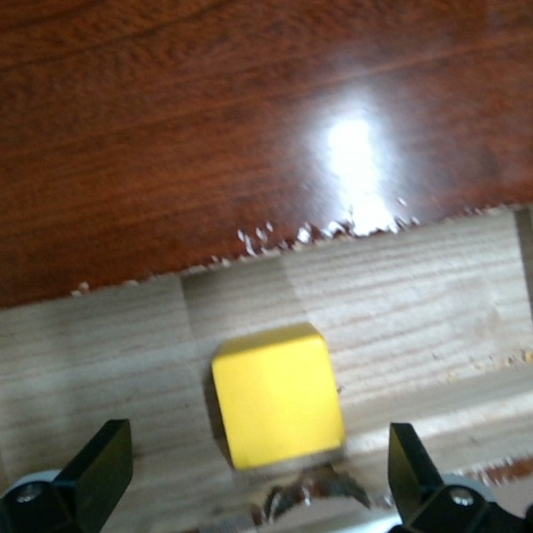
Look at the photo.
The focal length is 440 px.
- sensor-to-yellow block distance (m): 0.188
- required vertical TCP shift to the yellow block, wrist frame (m): up by 0.014
- the yellow block left-right offset relative to the gripper (m): right by 0.003
